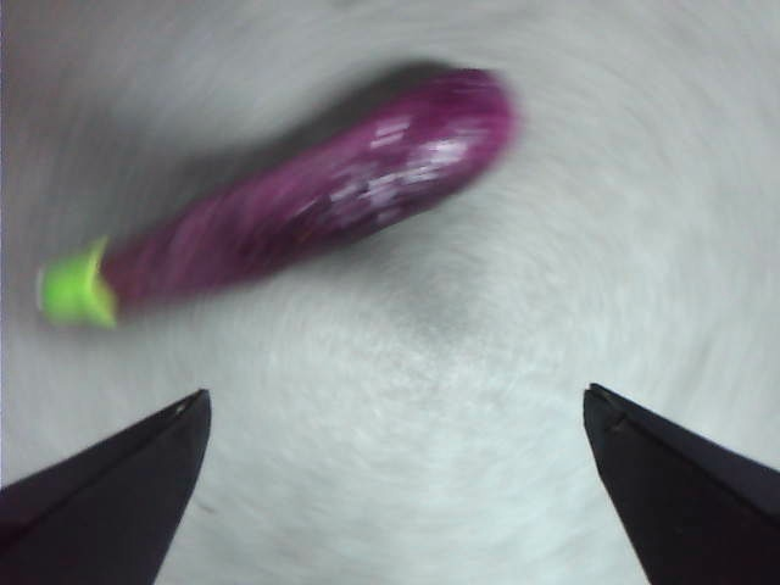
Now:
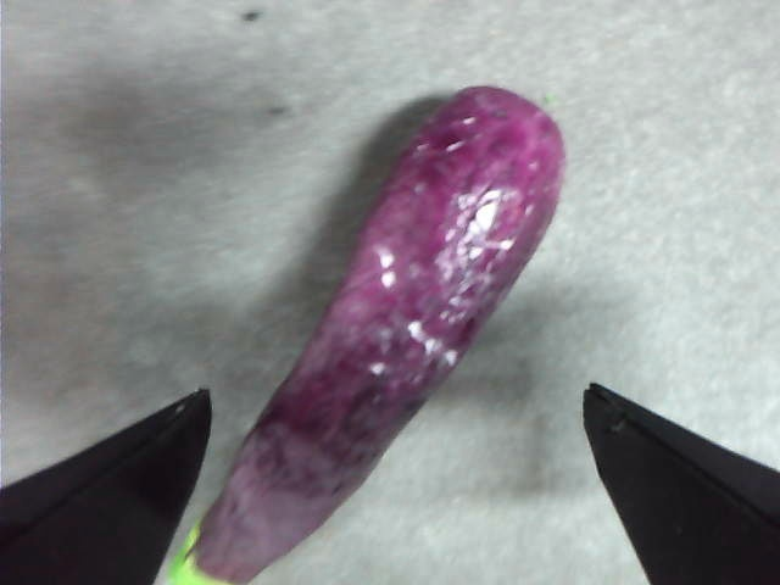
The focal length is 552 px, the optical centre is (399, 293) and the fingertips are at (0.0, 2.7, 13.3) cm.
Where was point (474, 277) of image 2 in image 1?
[429, 175]
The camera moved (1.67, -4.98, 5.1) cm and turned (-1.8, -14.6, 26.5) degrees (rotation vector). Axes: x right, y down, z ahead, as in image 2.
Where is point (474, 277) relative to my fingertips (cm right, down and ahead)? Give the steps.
Match in image 1: (429, 175)
Lens distortion: small
Corrected for the turn = (429, 175) rotated by (1.8, 14.6, -26.5) degrees = (507, 119)
Disparity in y = 119 - 277 = -158 px
Pixels from centre = 119 - 293 = -174 px
Depth = (focal length * move down - pixels from centre * move ahead) / disparity = (552 * (-4.98) - (-174) * 5.1) / (-158) = (-2748.96 - (-887.4)) / (-158) = -1861.56 / (-158) = 11.8 cm
Right of the camera = (x - centre x) * depth / focal length = (474 - 399) * 11.8 / 552 = 1.6 cm
Down from the camera = (y - centre y) * depth / focal length = (277 - 293) * 11.8 / 552 = -0.3 cm
From the fingertips = (right, down, depth) - fingertips = (1.6, -0.3, 11.8) - (0.0, 2.7, 13.3) = (1.6, -3.0, -1.5) cm
Between the fingers? no
